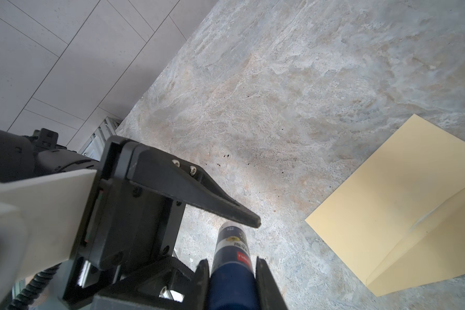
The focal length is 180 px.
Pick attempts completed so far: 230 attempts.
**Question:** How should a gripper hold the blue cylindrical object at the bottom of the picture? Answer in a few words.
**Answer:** Gently but firmly around its sides.

**Question:** Forward gap along the gripper's pointing direction between gripper tips and the blue glue stick at pixel column 232, row 245?
**Answer:** 0.5 in.

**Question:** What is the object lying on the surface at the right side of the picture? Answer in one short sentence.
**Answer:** It is a flat, pale yellow piece that looks like folded paper or an envelope.

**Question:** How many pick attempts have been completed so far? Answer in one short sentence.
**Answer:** So far, 230 attempts have been completed.

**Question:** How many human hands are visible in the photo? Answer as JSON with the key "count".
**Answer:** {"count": 0}

